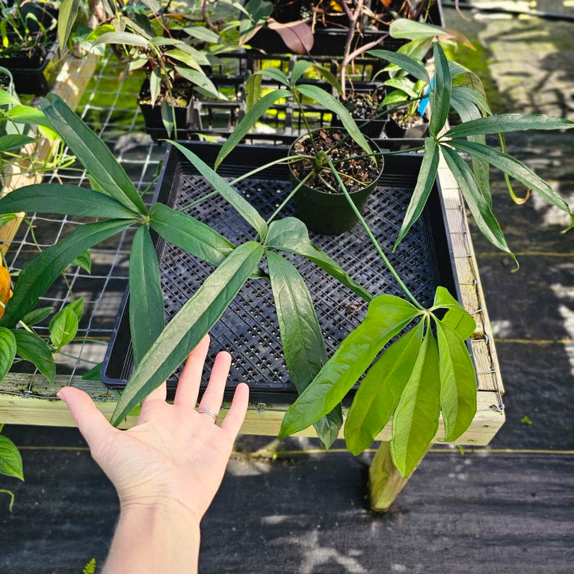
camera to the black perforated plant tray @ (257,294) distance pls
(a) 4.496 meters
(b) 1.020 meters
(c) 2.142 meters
b
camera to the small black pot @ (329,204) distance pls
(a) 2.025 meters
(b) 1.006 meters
b
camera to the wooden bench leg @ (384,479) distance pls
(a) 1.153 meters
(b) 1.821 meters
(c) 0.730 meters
a
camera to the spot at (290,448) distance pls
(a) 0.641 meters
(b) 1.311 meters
b
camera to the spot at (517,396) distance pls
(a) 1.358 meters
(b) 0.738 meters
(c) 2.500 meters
a
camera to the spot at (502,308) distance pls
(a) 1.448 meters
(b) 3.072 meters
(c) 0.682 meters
a
